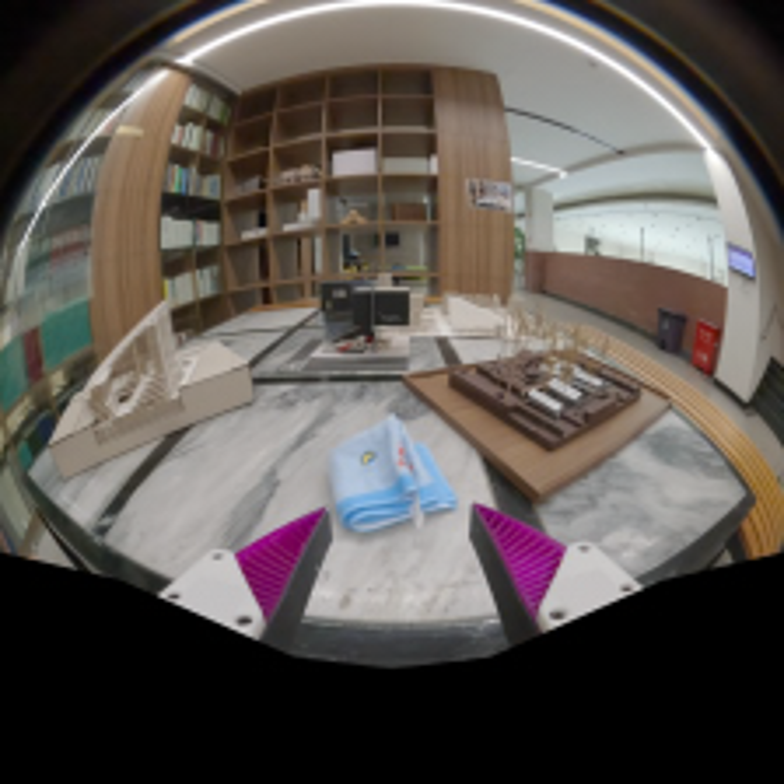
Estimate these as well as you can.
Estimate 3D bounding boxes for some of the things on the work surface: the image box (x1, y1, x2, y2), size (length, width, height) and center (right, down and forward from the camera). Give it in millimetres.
1. folded blue cloth: [329, 416, 458, 532], [139, 112, 76], [-3, 98, 360] mm

